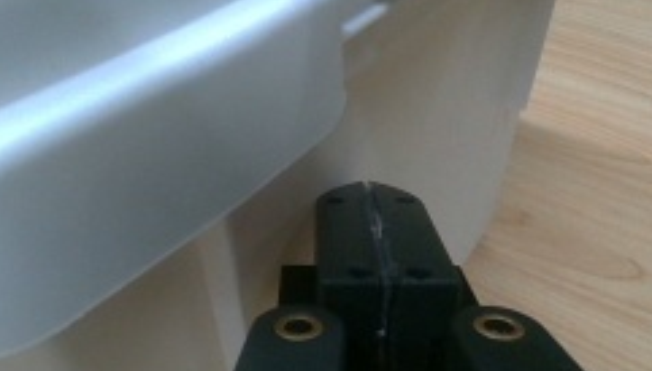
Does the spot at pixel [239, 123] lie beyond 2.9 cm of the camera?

Yes

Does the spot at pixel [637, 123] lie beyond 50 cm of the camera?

No

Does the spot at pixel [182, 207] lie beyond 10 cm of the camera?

No

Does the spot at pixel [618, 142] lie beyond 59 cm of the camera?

No

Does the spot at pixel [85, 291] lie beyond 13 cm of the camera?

No

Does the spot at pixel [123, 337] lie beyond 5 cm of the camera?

Yes

